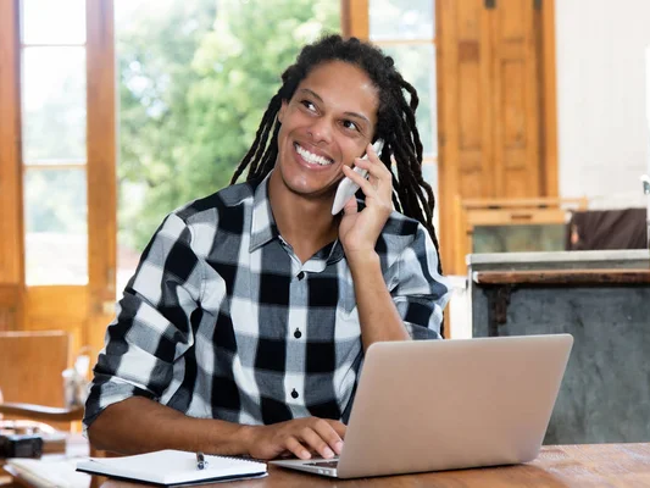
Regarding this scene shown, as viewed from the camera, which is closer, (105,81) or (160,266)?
(160,266)

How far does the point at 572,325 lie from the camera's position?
3273mm

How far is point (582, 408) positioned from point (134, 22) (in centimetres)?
1124

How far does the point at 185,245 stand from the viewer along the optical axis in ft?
5.91

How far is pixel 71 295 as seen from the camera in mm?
6091

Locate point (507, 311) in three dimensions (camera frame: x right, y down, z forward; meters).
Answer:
(0.52, 0.19, 3.23)

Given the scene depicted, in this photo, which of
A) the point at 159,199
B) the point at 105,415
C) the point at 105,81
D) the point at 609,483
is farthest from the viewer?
the point at 159,199

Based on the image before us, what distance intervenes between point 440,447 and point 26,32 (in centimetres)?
533

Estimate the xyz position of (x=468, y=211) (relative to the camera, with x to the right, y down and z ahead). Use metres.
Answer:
(0.70, -0.16, 5.51)

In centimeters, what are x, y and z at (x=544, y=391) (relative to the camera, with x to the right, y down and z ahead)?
(27, 18, 137)

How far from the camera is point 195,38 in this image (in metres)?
13.4

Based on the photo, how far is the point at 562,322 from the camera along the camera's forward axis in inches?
129

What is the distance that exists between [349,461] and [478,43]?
17.1ft

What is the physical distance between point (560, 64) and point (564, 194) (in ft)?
2.35

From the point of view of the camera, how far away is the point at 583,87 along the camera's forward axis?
20.0 feet

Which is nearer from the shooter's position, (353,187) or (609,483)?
(609,483)

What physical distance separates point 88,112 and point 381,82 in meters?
4.36

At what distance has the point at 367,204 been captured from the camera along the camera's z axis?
194 cm

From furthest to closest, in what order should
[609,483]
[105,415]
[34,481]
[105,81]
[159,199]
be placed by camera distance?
[159,199], [105,81], [34,481], [105,415], [609,483]

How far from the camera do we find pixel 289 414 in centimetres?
181

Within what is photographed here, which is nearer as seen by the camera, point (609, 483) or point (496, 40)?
point (609, 483)

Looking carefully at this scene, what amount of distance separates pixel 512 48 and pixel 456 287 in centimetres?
299

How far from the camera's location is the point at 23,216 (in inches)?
240
